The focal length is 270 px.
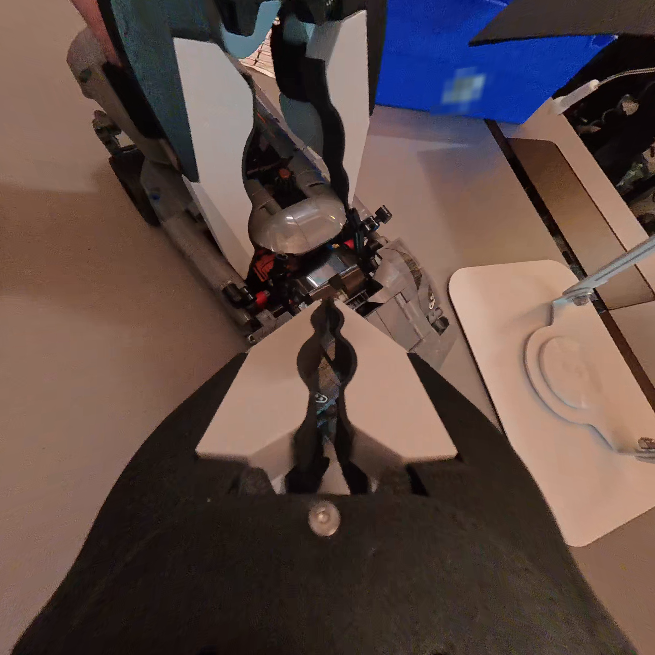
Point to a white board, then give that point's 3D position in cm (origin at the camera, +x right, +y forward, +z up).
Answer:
[529, 423], at (16.1, 22.0, -7.7)

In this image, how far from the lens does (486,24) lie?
0.791 ft

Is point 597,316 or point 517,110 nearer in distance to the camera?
point 597,316

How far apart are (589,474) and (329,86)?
12.45 inches

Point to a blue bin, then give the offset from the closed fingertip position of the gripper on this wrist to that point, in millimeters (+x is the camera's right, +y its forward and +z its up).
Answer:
(461, 53), offset (138, 132, 269)

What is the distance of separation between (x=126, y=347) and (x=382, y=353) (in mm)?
165

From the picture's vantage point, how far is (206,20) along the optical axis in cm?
8.3

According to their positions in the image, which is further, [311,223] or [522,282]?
[522,282]

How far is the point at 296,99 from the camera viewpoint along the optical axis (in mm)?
141

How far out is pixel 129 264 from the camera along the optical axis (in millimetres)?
192

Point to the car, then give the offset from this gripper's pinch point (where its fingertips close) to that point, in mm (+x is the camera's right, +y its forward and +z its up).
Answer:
[407, 311], offset (50, 20, -5)

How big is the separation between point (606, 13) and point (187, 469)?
327 mm

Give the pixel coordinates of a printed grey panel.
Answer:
(319,397)

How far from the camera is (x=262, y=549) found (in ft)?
0.149

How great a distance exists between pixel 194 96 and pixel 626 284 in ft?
1.491

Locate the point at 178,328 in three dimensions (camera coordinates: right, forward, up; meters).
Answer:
(-0.100, 0.185, -0.001)

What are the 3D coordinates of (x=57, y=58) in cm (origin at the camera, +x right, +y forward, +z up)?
(-23.4, 23.8, 23.3)

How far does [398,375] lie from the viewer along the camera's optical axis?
86 mm

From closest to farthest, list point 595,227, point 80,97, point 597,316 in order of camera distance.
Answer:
point 80,97 < point 597,316 < point 595,227

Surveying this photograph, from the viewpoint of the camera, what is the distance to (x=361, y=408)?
0.075 meters

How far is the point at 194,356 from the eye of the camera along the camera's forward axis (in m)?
0.181
